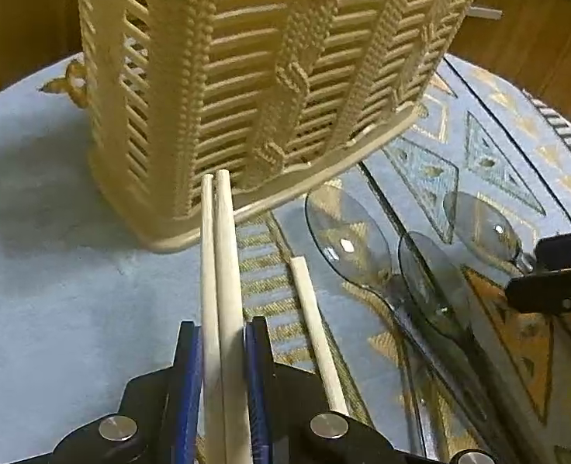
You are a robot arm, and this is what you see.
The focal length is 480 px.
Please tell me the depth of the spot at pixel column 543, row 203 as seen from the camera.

Depth: 27.4 cm.

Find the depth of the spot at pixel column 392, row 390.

Roughly 18.4 cm.

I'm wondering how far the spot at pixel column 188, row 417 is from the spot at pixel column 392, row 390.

It's about 12.1 cm.

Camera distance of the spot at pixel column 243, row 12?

Roughly 11.8 cm.

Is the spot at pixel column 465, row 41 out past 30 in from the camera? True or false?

False

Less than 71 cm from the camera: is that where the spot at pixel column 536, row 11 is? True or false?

True

